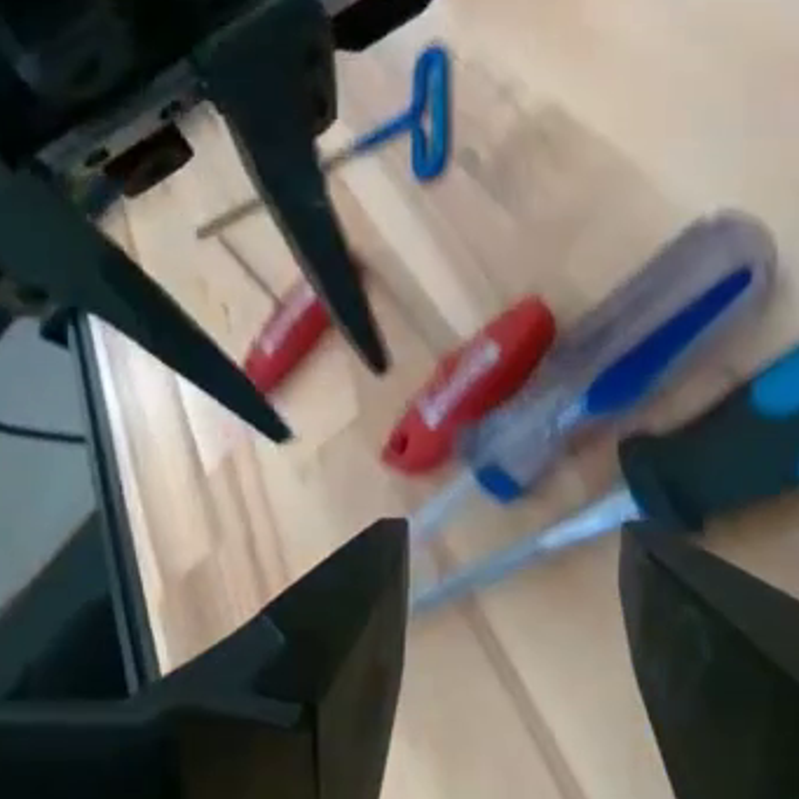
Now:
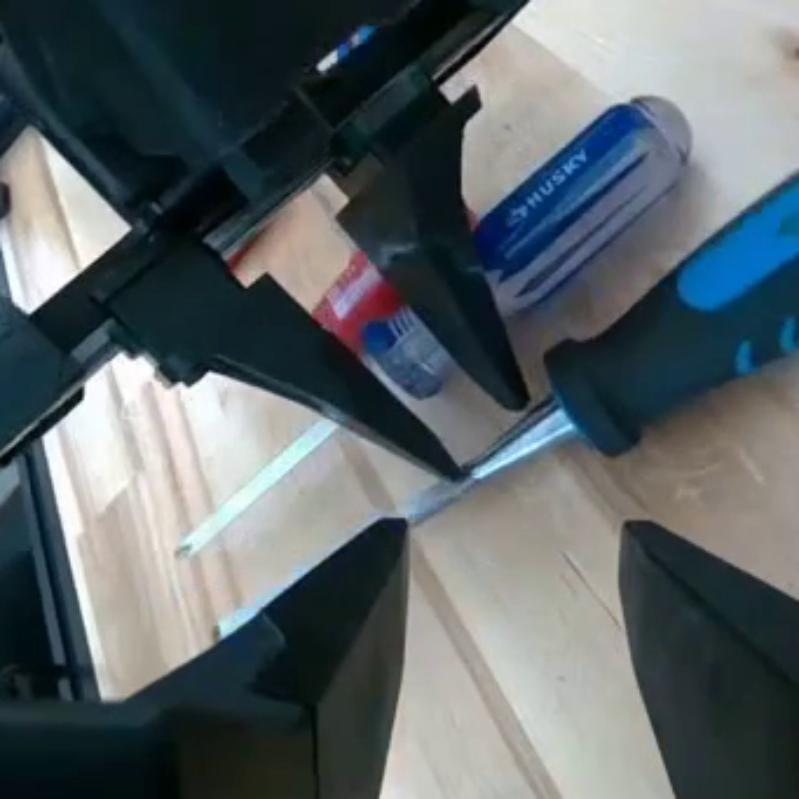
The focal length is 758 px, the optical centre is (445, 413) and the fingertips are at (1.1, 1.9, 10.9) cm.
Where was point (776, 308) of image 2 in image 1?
out of view
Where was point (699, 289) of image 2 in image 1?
[771, 394]
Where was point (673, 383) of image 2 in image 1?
[737, 477]
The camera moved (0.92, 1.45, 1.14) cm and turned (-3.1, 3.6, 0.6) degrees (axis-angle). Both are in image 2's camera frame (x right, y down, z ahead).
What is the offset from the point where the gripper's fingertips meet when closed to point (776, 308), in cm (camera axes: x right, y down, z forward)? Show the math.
Match in image 1: out of view, so can't triangulate
Estimated depth ~ 16.0 cm
Right of the camera = (x - centre x) * depth / focal length = (776 - 445) * 16.0 / 758 = 7.0 cm
Down from the camera = (y - centre y) * depth / focal length = (308 - 413) * 16.0 / 758 = -2.2 cm
Offset = (right, down, depth) - fingertips = (7.0, -2.2, 16.0) - (1.1, 1.9, 10.9) = (5.9, -4.1, 5.1) cm
If I closed now, would that point be between the fingertips? no
